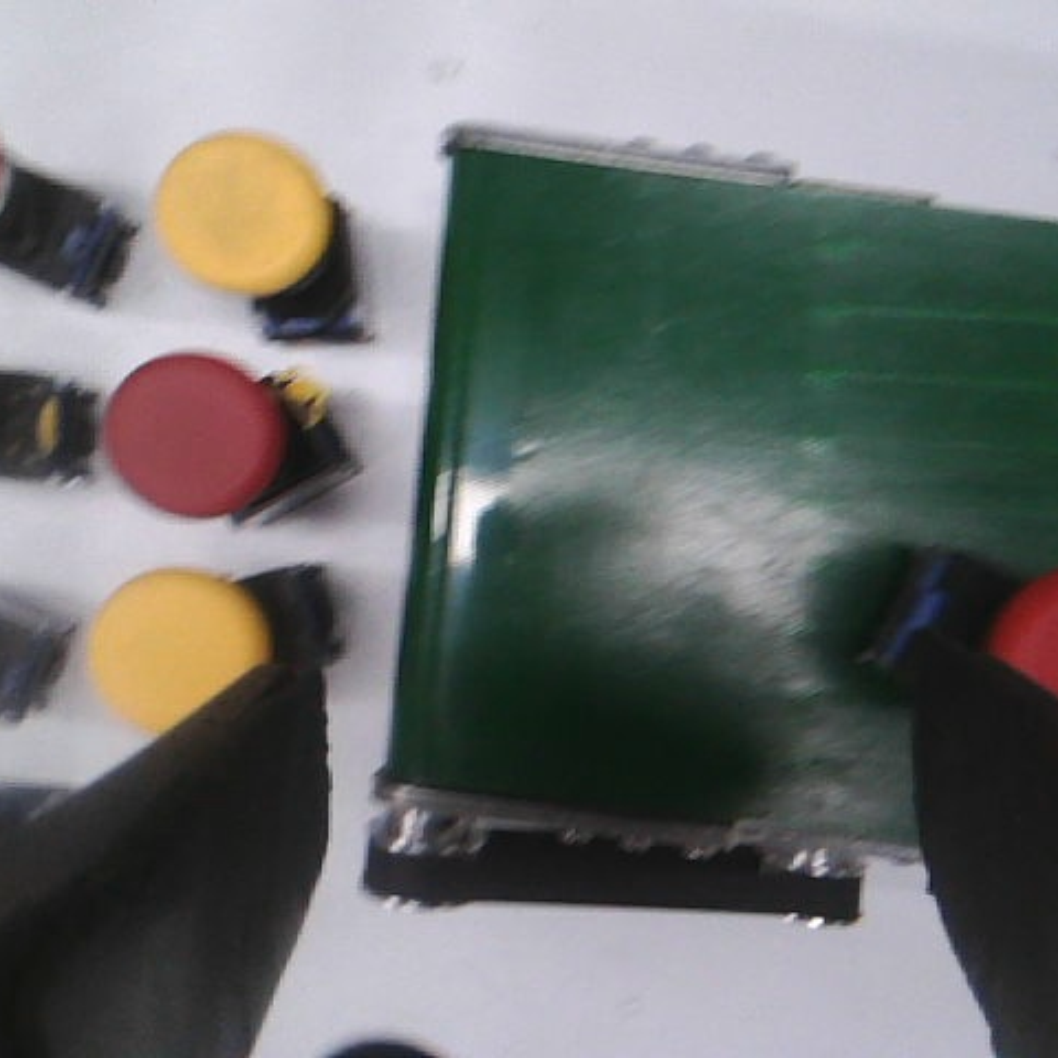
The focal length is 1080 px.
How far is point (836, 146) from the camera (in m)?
0.317
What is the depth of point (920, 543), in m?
0.245
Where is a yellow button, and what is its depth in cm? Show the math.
Position in the image: (241, 199)
Edge pixels: (159, 184), (326, 240)
Span in pixels = √((326 - 159)² + (240 - 184)²) = 176 px
Actual span ≈ 3.8 cm
Depth = focal length × actual span / span in pixels = 1080 × 3.8 / 176 = 23.3 cm
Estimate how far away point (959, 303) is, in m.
0.247
